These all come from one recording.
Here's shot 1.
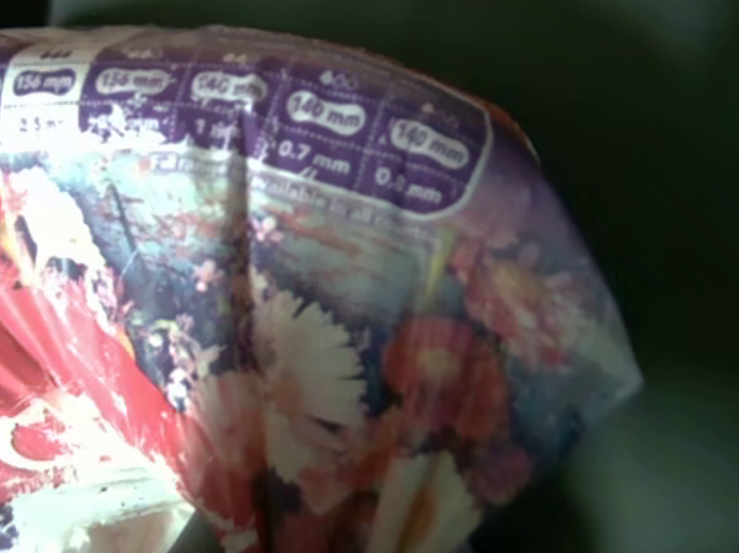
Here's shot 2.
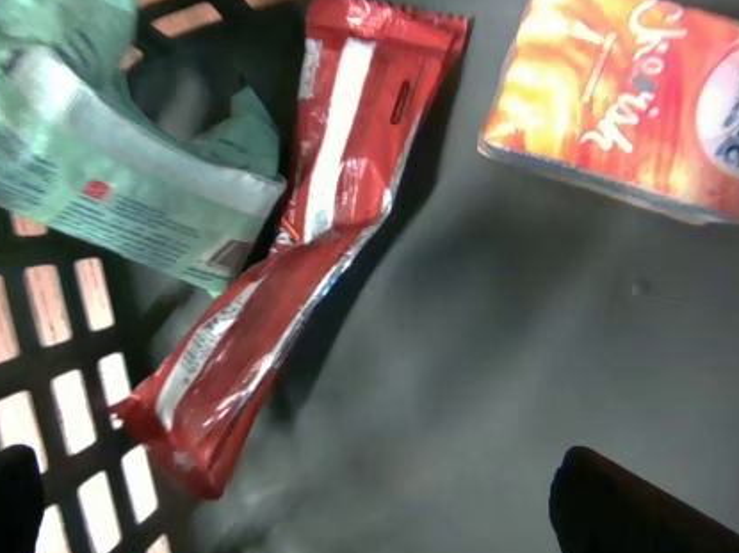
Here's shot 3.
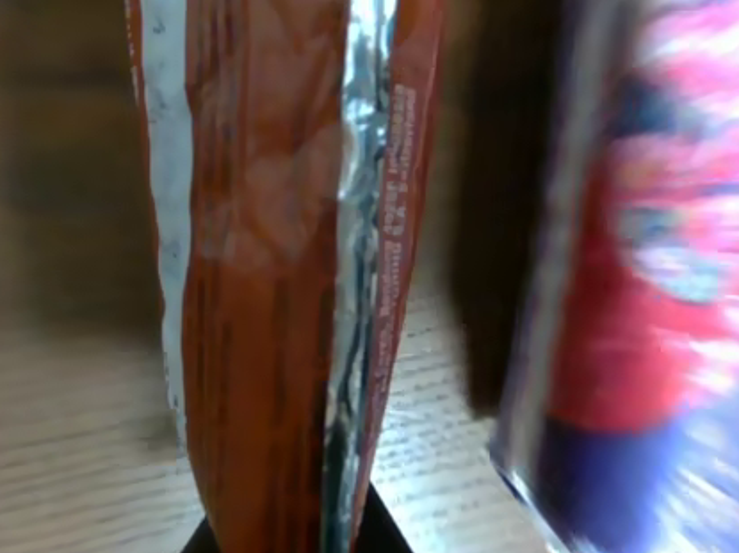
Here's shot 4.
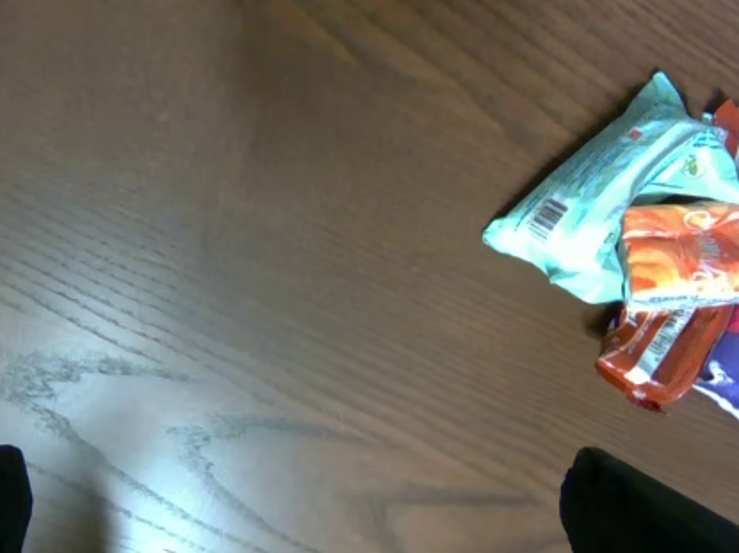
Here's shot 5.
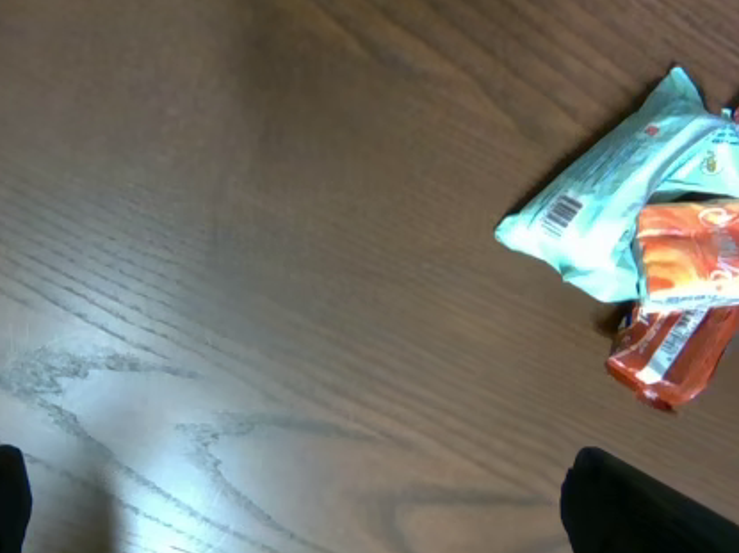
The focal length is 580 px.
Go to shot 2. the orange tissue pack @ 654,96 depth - 165 mm
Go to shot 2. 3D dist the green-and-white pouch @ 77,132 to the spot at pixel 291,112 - 88 mm
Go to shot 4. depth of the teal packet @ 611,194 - 292 mm
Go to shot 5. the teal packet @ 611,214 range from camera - 287 mm
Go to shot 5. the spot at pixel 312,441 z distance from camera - 315 mm
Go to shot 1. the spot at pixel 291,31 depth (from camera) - 100 mm
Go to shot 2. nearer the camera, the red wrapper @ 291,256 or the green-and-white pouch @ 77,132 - the green-and-white pouch
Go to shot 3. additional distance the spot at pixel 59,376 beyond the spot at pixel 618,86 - 20 mm
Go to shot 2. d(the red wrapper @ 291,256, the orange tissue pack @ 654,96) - 111 mm
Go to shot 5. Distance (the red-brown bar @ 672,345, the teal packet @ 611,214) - 86 mm
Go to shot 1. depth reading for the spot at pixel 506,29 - 97 mm
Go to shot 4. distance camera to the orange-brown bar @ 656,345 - 325 mm
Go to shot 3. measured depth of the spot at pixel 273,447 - 61 mm
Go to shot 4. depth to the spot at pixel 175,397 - 299 mm
